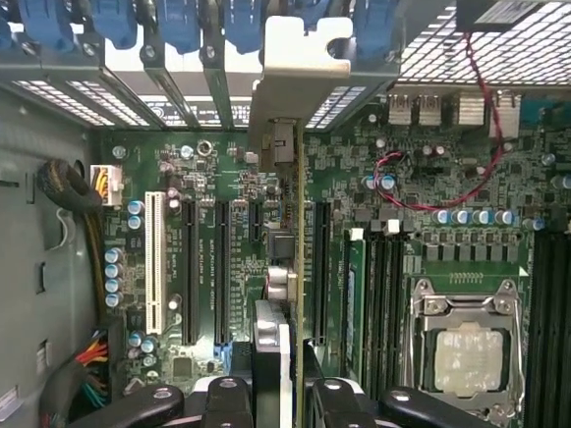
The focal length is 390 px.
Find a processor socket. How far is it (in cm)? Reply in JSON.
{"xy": [463, 356], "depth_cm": 24.5}
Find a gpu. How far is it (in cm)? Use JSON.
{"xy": [271, 336], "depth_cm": 12.5}
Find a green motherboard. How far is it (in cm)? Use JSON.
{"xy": [168, 159], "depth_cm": 24.1}
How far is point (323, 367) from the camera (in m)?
0.25
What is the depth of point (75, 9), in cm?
12.3
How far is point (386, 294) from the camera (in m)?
0.25
